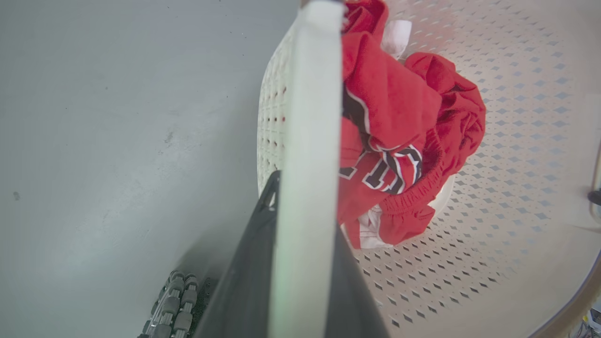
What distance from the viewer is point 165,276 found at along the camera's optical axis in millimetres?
390

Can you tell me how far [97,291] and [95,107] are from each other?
0.298 m

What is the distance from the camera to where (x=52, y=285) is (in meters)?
0.341

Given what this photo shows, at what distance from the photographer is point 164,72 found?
34.1 cm

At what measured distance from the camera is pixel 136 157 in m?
0.349

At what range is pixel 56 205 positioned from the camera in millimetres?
328

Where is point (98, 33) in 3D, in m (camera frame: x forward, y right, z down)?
(0.307, -0.282, -0.184)

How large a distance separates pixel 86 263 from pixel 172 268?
130mm

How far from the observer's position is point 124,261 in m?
0.367

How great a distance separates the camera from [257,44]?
1.183 feet

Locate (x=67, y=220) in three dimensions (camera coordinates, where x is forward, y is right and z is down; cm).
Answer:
(33.5, -35.4, 8.8)

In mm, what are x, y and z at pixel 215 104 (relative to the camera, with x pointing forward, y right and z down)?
(365, -133, -94)

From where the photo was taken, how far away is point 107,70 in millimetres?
321

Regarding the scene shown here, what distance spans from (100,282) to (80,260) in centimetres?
4.9

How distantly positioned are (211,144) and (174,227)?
15.2 centimetres

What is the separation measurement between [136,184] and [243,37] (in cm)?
28.5

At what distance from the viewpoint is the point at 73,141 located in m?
0.323

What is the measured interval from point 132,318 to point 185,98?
389mm
